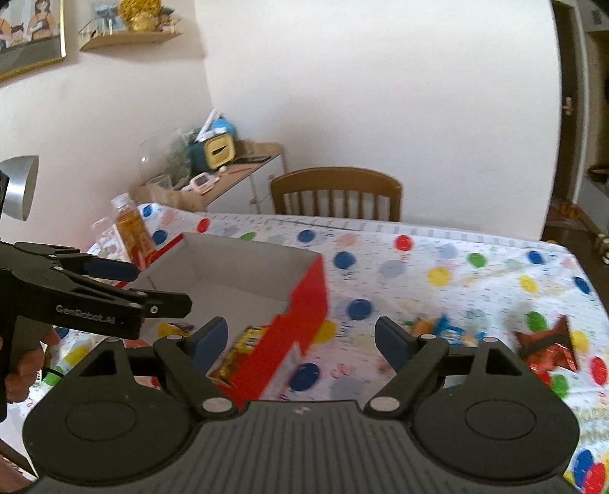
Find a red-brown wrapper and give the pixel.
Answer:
[548,346]

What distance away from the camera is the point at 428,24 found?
725mm

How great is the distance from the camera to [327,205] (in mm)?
985

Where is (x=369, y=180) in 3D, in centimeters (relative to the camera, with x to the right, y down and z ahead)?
(20.9, -22.4, 83.7)

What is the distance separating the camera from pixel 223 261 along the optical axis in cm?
46.6

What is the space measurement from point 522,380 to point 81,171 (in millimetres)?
1034

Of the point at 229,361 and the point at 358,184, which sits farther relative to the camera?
the point at 358,184

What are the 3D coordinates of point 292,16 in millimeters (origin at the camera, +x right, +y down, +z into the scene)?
(-36, -984, 874)

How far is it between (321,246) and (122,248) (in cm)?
45.6

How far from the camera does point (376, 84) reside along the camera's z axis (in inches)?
37.45

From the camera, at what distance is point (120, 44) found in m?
0.66

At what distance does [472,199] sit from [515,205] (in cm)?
21.8

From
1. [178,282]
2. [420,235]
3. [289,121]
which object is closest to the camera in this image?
[178,282]

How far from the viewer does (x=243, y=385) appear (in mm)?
235

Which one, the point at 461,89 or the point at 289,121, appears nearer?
the point at 461,89

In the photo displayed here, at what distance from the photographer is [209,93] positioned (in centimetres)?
118.3

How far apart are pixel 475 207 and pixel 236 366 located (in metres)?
1.18

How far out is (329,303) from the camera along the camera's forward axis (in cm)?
43.3
